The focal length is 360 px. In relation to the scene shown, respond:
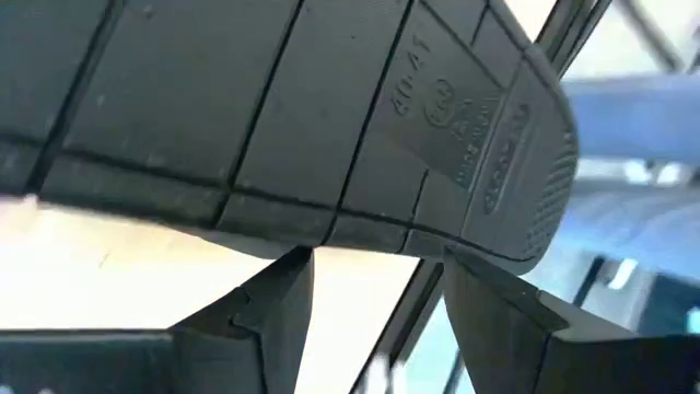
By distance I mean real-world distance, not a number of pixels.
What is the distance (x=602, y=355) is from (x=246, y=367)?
1.96 inches

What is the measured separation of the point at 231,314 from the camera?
0.062 meters

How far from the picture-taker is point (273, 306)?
0.216ft

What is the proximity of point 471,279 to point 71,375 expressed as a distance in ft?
0.247

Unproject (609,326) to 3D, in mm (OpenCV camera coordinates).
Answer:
(44, 22, 60)

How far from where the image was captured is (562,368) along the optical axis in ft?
0.183

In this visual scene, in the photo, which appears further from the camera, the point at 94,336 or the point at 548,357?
the point at 548,357

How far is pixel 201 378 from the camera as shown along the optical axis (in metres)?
0.038

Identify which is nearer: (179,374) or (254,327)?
(179,374)

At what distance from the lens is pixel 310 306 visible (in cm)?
9.5

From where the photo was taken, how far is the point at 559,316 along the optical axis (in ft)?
0.208

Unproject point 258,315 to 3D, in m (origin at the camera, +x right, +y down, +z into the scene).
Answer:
(-0.017, 0.020, 0.063)

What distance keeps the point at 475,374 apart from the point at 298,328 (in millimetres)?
44

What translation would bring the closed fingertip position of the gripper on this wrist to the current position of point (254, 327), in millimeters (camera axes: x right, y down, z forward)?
(-26, 2, -51)

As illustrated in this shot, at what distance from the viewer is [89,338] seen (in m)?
0.034

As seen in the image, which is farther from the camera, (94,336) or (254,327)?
(254,327)

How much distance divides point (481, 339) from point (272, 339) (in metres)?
0.048

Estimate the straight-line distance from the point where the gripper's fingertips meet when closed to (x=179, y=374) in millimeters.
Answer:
79

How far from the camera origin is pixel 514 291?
0.242 feet

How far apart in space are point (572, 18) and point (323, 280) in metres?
0.181

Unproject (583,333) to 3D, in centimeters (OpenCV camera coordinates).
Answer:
(3.8, 2.2, 5.7)

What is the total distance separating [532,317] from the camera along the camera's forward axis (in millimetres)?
63

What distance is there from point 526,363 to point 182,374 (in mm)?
59

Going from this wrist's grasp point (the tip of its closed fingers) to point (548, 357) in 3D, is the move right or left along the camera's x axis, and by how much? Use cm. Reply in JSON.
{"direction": "right", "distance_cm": 2.3}
